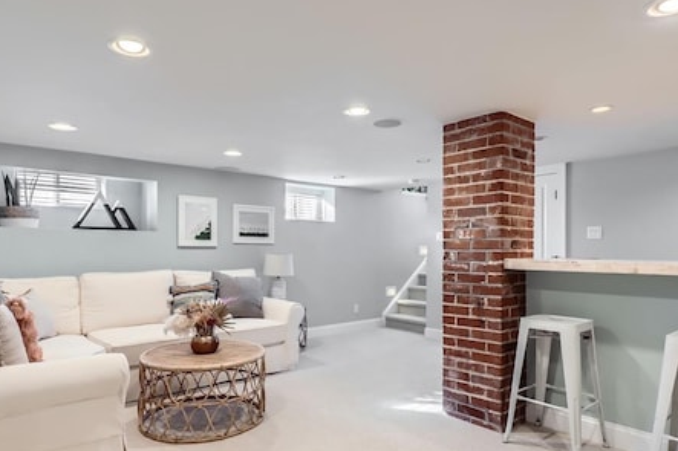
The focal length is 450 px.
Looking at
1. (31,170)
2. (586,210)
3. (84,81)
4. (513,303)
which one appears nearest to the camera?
(84,81)

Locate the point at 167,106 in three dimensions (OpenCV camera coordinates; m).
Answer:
(-1.11, -0.77, 2.90)

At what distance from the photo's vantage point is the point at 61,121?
3239 mm

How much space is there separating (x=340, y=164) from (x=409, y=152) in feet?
2.85

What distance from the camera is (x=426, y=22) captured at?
1.88 meters

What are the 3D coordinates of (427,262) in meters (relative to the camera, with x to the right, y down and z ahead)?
(1.19, 0.51, 6.08)

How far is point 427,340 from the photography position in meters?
5.81

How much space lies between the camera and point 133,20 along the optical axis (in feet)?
6.01

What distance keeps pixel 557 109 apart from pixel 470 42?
1336mm

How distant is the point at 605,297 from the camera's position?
279cm

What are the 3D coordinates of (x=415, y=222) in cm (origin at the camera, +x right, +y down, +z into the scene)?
(128, -4, 765)

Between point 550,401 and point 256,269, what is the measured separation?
364 cm

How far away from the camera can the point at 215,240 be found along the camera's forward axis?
5235 millimetres

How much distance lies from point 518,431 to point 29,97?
3.77 metres

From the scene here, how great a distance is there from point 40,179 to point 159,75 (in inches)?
107

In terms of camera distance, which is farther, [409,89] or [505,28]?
[409,89]

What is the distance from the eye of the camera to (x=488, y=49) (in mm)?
2155

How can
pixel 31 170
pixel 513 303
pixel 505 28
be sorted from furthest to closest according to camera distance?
pixel 31 170 → pixel 513 303 → pixel 505 28

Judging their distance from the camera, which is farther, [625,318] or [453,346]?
[453,346]

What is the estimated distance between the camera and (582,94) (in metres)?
2.80

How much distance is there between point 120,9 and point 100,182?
3390 mm

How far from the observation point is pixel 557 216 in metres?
5.14
